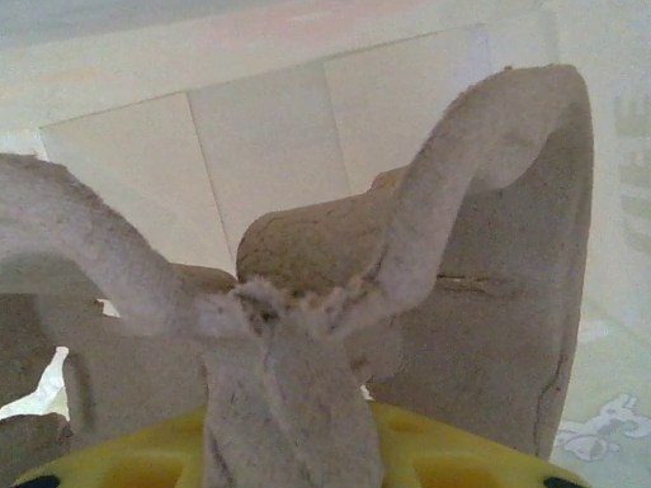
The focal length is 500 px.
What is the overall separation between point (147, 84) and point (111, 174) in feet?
0.158

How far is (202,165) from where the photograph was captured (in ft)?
0.801

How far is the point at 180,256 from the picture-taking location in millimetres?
245

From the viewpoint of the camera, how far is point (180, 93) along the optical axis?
24.3 centimetres

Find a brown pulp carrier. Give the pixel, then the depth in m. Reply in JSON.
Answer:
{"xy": [269, 306], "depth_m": 0.060}

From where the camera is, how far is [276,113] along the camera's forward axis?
246 millimetres

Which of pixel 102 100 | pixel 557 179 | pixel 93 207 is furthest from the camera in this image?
pixel 102 100

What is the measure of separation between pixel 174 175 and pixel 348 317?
201 millimetres

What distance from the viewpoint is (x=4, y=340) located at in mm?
109

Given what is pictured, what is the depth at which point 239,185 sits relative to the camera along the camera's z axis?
246 mm

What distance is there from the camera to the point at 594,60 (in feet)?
0.848

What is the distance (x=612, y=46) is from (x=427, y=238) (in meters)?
0.256

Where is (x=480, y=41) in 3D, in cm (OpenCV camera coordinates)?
(7.9, -10.3, 25.4)

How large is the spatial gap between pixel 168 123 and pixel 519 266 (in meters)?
0.189

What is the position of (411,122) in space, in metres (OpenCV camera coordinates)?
(0.043, -0.062, 0.252)

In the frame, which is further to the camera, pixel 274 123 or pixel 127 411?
pixel 274 123

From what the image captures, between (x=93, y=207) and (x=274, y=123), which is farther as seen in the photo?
(x=274, y=123)

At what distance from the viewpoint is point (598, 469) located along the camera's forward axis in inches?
10.54
